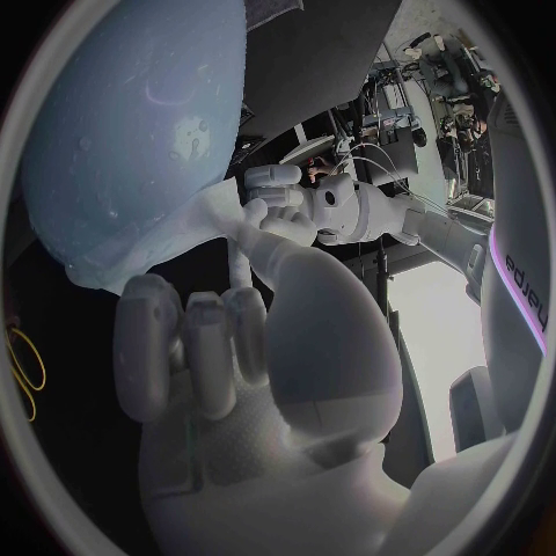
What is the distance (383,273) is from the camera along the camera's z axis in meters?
0.549
